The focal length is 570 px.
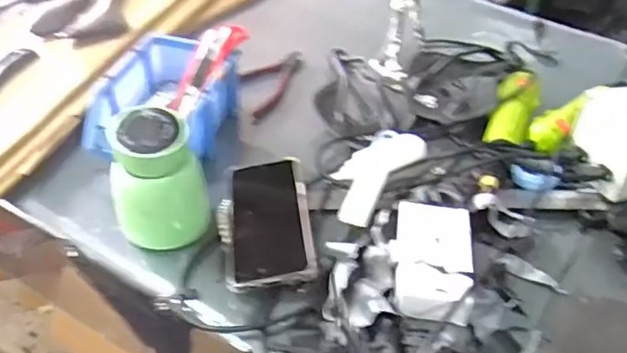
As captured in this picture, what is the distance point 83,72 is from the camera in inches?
28.76

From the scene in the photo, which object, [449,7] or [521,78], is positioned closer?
[521,78]

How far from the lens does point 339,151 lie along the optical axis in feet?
2.28

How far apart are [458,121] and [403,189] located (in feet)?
0.55

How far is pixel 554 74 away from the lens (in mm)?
934

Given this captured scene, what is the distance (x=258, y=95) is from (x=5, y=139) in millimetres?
297

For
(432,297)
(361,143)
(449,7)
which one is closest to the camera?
(432,297)

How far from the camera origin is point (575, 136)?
663mm

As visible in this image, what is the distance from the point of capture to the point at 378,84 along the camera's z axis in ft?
2.46

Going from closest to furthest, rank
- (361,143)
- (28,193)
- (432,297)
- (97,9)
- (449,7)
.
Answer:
1. (432,297)
2. (28,193)
3. (361,143)
4. (97,9)
5. (449,7)

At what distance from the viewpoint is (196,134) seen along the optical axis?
2.113 feet

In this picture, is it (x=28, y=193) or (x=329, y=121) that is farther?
(x=329, y=121)

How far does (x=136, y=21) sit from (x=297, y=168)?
0.38m

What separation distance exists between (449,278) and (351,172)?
0.17m

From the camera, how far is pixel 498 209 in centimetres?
60.2

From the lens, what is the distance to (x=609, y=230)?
23.21 inches

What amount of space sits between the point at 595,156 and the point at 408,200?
222mm

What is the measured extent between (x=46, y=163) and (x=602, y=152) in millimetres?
604

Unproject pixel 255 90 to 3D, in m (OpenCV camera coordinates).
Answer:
(-0.075, -0.112, 0.780)

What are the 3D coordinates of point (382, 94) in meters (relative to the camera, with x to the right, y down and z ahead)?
(0.089, -0.102, 0.735)

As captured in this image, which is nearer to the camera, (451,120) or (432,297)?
(432,297)

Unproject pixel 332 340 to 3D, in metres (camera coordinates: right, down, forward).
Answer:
(0.017, 0.138, 0.472)

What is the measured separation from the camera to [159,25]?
0.85 m
